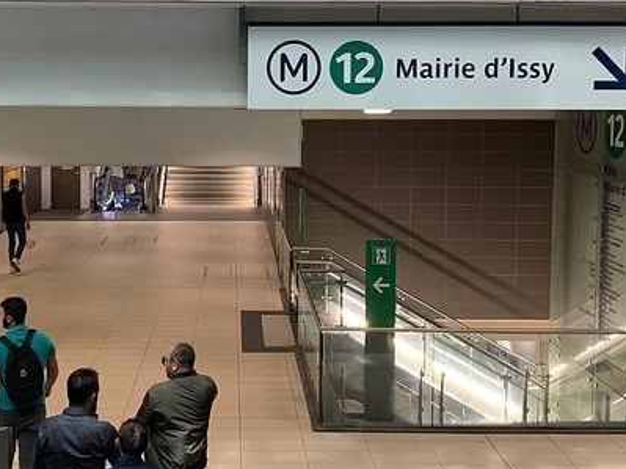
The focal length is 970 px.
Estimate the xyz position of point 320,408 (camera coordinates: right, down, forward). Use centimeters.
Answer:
(5, 141, 802)

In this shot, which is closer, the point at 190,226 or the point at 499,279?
the point at 499,279

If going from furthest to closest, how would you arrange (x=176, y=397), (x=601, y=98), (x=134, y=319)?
(x=134, y=319)
(x=601, y=98)
(x=176, y=397)

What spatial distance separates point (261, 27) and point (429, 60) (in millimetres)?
1023

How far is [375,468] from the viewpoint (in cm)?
712

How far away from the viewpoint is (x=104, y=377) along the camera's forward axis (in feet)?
30.3

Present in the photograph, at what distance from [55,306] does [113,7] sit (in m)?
7.61

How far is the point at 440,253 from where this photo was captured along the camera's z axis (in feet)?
44.7

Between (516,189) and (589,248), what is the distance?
311 cm

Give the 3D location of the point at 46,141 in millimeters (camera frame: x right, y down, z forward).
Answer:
(-2136, -740, 7631)

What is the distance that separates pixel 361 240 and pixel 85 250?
6602 millimetres

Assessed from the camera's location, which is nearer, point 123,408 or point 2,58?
point 2,58

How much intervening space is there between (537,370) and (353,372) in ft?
5.20

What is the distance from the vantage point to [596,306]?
10310mm

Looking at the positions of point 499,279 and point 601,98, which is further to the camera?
point 499,279

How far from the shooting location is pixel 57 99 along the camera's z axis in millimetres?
5721

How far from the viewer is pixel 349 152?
43.9ft

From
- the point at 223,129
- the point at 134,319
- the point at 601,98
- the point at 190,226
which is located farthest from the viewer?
the point at 190,226

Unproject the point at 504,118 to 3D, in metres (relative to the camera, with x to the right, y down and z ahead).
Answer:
(2.56, -1.57, 13.30)

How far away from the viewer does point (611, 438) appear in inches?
314

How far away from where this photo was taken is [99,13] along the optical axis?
5733 mm

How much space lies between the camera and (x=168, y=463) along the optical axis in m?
5.05

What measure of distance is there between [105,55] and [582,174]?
6600 mm
